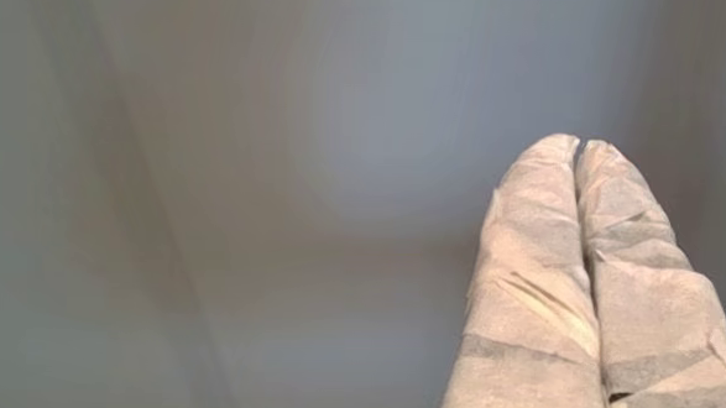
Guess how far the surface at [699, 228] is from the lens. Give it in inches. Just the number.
28.0
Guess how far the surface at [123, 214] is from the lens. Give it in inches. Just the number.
27.2
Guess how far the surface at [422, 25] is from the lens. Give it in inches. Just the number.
23.0
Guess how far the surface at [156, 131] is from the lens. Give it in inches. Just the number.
25.3
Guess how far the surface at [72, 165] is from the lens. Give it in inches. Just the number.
26.0
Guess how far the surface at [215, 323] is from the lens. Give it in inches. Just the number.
30.6
